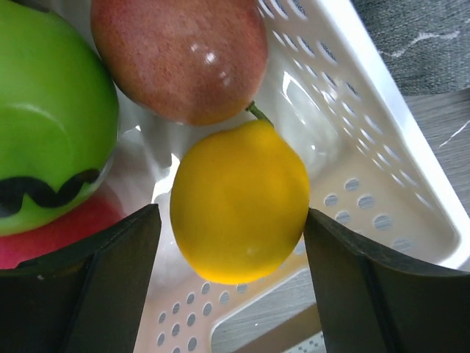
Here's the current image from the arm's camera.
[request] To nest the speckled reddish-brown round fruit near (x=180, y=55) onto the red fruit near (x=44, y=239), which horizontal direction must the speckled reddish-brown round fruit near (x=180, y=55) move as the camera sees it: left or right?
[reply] Left
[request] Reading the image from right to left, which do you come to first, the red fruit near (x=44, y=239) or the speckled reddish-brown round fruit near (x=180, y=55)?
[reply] The speckled reddish-brown round fruit
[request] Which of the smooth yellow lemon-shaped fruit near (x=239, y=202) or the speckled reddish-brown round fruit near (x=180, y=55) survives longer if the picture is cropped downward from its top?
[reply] The smooth yellow lemon-shaped fruit
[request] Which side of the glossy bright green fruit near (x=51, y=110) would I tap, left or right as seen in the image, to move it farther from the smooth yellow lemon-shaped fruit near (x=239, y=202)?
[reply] Right
